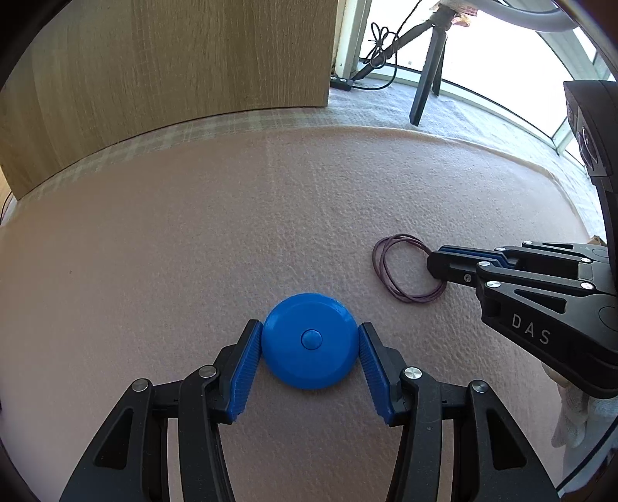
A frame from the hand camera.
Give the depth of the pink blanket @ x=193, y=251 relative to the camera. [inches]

Its depth is about 5.6 in.

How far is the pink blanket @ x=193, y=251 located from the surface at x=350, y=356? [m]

approx 0.115 m

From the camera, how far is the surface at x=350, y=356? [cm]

Approximately 11.0 cm.

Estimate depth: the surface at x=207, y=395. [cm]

It's about 6.6 cm away.

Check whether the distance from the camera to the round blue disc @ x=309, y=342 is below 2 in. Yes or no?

no

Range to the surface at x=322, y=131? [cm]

It's about 20.7 cm away.

